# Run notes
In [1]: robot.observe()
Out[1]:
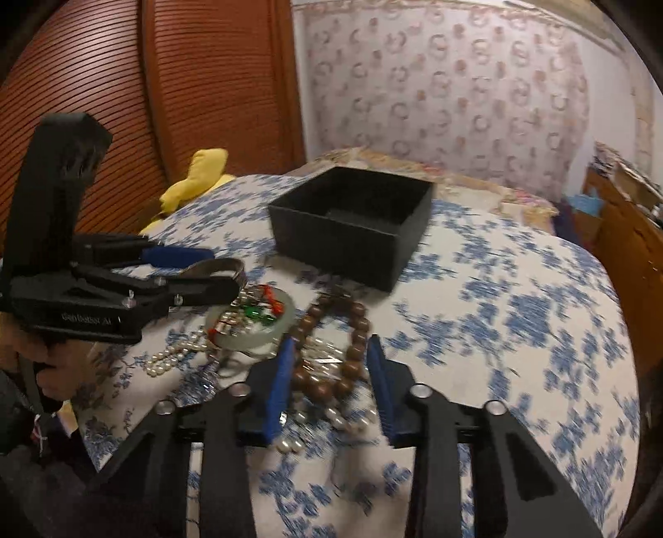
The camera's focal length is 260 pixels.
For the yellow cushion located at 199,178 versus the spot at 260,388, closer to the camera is the spot at 260,388.
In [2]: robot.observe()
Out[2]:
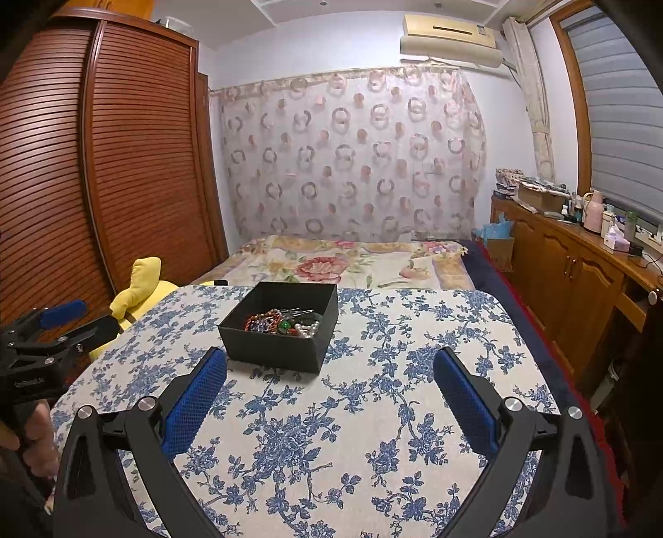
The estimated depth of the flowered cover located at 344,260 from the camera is 52.0 inches.
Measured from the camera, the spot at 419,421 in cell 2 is 8.5 inches away.
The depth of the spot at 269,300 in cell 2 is 16.0 inches.
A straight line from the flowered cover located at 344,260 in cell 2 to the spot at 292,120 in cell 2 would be 55.4 inches long.
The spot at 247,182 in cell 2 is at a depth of 84.3 inches.
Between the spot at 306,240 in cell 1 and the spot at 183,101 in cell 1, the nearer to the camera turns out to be the spot at 306,240 in cell 1.
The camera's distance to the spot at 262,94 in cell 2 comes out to 69.1 inches.
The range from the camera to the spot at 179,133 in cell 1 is 27.3 inches.
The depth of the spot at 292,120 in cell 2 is 72.7 inches.
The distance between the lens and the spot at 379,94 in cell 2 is 64.8 inches.
